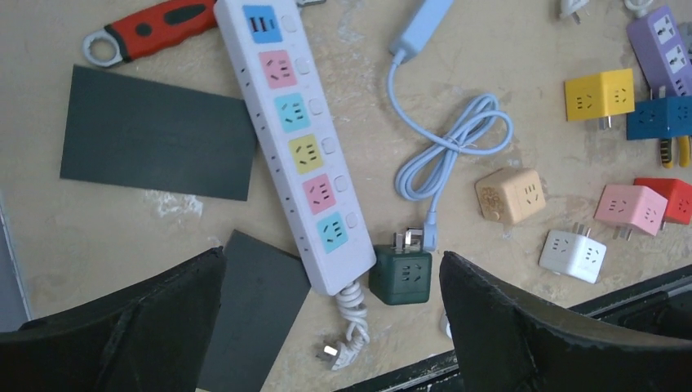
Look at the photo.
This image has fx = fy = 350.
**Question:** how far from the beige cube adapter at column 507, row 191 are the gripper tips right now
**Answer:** Right now, the beige cube adapter at column 507, row 191 is 33.6 cm from the gripper tips.

